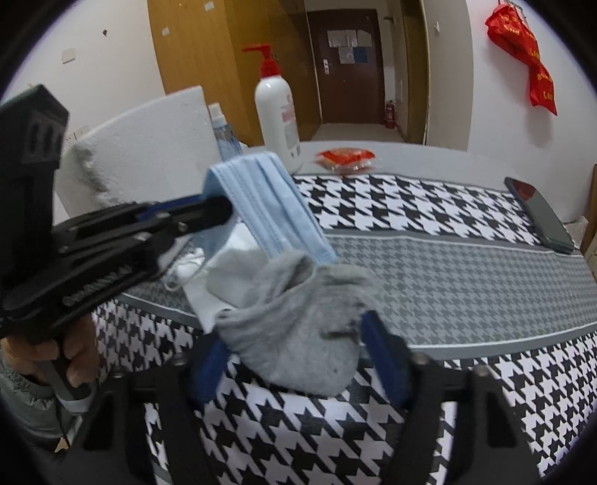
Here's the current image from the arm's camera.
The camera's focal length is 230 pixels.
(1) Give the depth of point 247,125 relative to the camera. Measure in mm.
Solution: Looks like 1223 millimeters.
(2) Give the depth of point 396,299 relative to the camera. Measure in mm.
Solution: Looks like 154 millimeters.
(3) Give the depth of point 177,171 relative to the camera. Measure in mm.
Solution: Looks like 203 millimeters.
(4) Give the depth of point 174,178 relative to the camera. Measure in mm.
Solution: Looks like 202 millimeters.
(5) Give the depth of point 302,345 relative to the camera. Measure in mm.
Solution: Looks like 111 millimeters.
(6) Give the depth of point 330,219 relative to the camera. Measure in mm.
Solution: Looks like 232 millimeters.
